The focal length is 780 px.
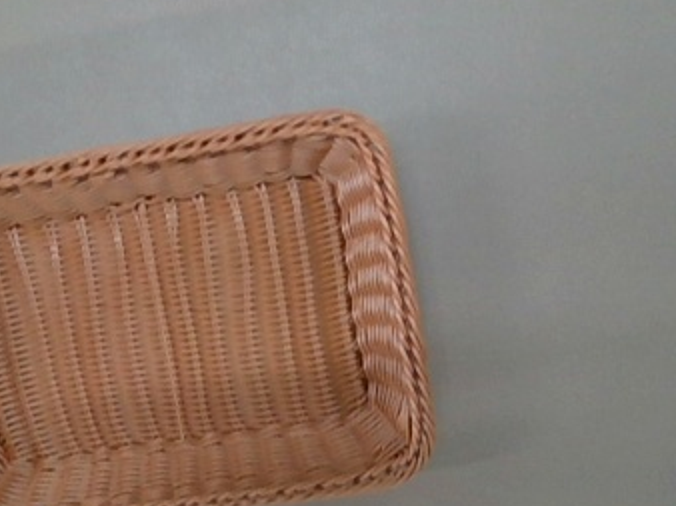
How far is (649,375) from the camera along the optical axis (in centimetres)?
57.4

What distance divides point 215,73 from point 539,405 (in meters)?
0.330

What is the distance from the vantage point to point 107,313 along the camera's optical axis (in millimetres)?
544

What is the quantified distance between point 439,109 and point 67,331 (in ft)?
1.009

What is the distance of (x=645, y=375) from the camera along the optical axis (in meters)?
0.574

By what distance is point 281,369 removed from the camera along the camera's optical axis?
556 mm

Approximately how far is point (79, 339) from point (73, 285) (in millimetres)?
40

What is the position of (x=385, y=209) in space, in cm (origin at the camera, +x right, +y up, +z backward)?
(2.8, 2.7, -49.4)

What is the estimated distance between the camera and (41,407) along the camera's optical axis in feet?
1.792

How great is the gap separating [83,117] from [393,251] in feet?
0.782

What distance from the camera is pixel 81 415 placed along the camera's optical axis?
0.549m

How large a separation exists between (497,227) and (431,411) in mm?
141

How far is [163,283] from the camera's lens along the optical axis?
0.545 m

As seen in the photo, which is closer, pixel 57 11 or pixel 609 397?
pixel 57 11

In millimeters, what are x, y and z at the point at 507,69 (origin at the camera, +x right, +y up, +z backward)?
(114, 126, -554)

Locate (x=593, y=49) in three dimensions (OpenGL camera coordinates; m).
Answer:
(0.172, 0.139, -0.557)

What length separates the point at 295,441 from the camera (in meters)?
0.549

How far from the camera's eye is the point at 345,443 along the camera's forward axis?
1.775 ft

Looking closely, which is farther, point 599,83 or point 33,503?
point 599,83

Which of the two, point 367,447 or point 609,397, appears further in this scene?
point 609,397

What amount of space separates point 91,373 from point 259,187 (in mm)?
182
